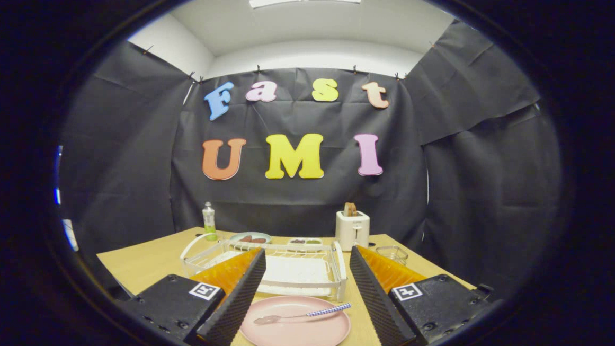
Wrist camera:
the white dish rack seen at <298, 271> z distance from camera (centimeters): 43.6
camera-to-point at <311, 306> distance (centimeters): 23.1
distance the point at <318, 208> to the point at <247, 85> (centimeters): 116.9
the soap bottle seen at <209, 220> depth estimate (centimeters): 65.8
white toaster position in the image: <352, 229>
